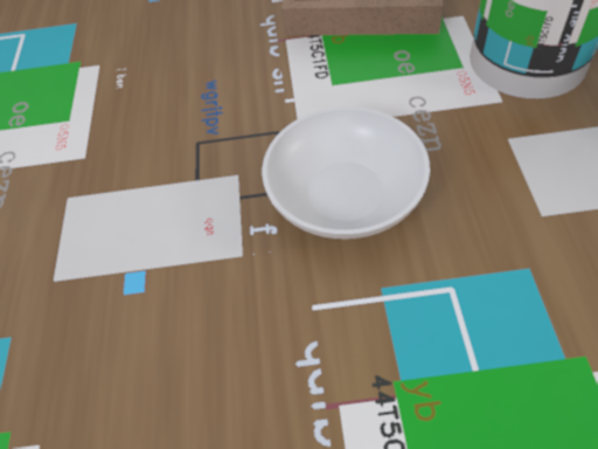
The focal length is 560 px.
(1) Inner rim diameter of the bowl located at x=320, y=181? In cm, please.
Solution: 7.6 cm
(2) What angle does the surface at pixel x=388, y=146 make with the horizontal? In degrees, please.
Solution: 41 degrees
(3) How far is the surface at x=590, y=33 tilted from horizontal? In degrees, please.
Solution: 89 degrees
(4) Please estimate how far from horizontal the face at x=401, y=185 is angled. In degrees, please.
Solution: 34 degrees
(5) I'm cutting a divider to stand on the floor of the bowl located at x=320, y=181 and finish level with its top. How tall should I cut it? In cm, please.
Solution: 2.0 cm
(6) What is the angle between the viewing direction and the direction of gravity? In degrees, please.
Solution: 35 degrees
